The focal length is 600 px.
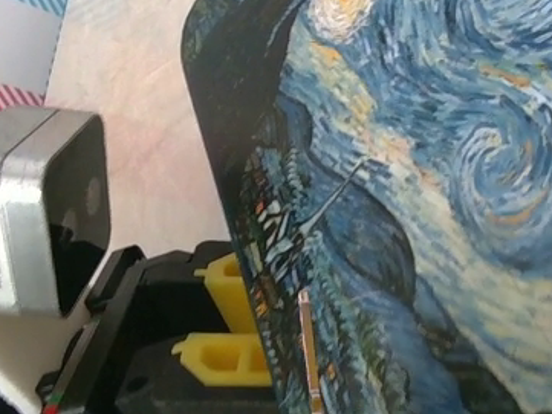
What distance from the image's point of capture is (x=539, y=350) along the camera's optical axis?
8.1cm

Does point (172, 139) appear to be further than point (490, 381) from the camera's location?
Yes

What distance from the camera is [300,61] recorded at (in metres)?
0.136

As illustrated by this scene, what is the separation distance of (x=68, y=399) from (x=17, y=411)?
0.035m

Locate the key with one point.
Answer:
(311, 362)

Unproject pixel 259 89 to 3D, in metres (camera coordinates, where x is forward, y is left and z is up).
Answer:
(0.148, 0.004, 0.028)

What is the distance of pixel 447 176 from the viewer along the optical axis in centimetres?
9.9

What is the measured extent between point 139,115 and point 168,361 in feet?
0.934

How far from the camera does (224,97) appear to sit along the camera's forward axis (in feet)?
0.531

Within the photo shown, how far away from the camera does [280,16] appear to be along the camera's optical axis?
0.145 metres

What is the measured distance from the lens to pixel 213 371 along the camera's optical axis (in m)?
0.149

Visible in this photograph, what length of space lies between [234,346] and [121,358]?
33mm

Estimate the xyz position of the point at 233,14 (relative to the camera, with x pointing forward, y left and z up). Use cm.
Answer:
(16.5, 1.1, 5.2)

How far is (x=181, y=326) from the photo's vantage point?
0.640 feet

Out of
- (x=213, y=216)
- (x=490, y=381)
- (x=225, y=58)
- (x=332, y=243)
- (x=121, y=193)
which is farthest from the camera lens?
(x=121, y=193)

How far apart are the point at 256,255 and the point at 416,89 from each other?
0.054m

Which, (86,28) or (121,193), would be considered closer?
(121,193)

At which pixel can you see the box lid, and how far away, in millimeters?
[520, 181], 89 millimeters

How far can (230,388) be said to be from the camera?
14.4 cm
